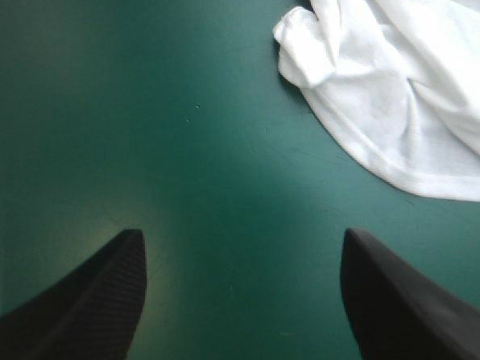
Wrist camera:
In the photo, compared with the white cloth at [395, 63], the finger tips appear lower.
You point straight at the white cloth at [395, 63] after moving 0.11 m right and 0.03 m up.
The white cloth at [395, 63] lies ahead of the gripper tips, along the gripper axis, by 0.19 m.
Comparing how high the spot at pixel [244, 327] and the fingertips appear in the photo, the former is lower.
